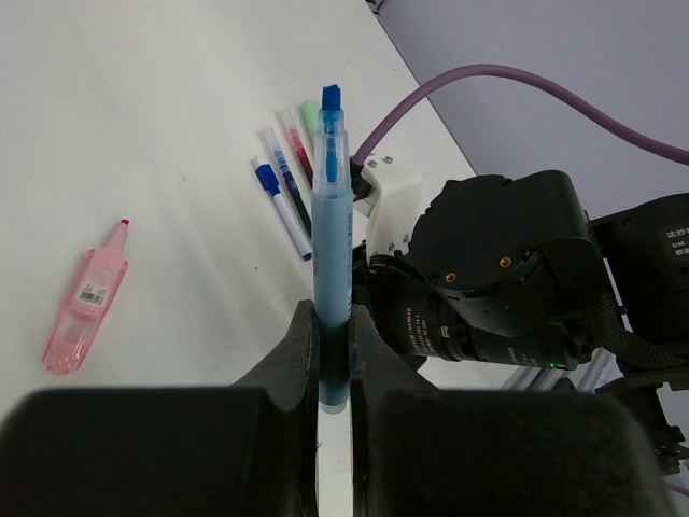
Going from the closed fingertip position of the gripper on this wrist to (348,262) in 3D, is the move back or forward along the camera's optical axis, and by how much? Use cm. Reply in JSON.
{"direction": "back", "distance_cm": 3.4}

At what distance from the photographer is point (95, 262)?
0.909ft

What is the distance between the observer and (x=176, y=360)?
0.29 metres

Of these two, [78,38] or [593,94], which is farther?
[593,94]

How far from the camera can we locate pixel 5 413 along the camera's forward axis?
0.03 meters

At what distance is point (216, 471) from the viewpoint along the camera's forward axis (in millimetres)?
36

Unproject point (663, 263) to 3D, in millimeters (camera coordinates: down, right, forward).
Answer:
(0, 144, 187)

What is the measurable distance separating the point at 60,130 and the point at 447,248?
309 millimetres

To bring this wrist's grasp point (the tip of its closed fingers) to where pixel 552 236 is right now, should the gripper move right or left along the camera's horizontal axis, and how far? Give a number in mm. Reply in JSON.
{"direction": "right", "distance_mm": 77}

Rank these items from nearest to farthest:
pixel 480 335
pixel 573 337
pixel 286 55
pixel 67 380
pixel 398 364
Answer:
pixel 398 364
pixel 573 337
pixel 480 335
pixel 67 380
pixel 286 55

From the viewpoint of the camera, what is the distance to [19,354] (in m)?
0.24

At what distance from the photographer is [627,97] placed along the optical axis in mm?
617

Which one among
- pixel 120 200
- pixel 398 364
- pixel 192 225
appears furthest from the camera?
pixel 192 225

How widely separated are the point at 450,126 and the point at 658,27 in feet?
1.09

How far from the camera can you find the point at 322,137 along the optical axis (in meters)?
0.10

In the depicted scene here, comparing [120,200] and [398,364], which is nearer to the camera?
[398,364]

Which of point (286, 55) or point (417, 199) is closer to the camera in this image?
point (417, 199)

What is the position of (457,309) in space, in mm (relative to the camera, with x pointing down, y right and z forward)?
(21, 50, 190)

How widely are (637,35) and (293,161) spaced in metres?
0.54

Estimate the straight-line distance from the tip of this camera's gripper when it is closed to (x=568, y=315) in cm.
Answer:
10.6

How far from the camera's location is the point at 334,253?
11.1cm

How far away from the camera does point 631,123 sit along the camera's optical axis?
0.62m

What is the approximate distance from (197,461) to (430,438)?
22mm

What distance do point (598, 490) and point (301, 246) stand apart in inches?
14.86

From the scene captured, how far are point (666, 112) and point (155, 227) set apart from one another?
688 millimetres

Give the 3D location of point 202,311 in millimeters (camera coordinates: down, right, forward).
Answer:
(38, -109, 319)

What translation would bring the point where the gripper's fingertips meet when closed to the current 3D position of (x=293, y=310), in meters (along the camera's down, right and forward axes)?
(0.023, -0.044, 0.219)
